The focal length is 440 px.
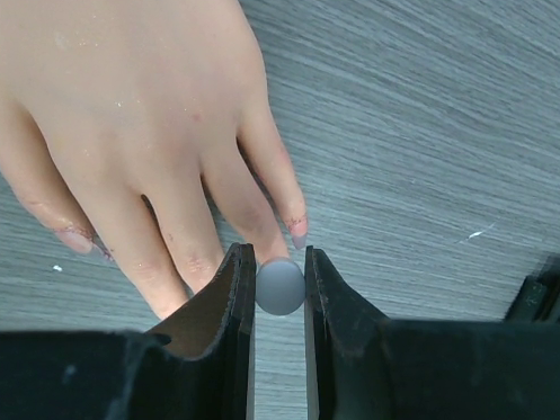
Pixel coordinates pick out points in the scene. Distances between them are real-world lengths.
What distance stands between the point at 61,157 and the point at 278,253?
83mm

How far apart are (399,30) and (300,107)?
0.163 feet

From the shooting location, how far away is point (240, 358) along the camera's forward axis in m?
0.077

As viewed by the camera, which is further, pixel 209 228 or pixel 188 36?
pixel 209 228

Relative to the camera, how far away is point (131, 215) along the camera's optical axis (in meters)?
0.140

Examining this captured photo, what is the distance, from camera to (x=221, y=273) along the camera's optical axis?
0.113 meters

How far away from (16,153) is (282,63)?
9.4cm

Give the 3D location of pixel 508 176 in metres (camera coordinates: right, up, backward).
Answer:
(0.112, 0.017, -0.212)

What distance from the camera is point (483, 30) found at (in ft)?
0.595

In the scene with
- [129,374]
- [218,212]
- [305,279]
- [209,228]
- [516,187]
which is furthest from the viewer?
[516,187]

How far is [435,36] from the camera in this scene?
176 millimetres

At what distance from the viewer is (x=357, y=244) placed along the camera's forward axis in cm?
20.3

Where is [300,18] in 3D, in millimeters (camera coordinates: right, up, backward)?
(7, 70, -160)

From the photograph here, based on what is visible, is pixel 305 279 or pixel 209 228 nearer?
pixel 305 279

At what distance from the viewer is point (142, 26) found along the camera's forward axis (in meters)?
0.113

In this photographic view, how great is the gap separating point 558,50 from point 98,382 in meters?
0.229

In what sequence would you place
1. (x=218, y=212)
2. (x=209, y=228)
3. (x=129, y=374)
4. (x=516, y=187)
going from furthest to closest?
(x=516, y=187), (x=218, y=212), (x=209, y=228), (x=129, y=374)

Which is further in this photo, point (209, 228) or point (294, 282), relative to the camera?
point (209, 228)

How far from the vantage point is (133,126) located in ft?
0.401

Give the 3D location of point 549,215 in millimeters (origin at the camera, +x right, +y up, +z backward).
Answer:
(143, -3, -229)

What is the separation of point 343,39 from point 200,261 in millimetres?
99

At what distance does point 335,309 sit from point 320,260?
35 mm

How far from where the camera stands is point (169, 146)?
0.128 metres
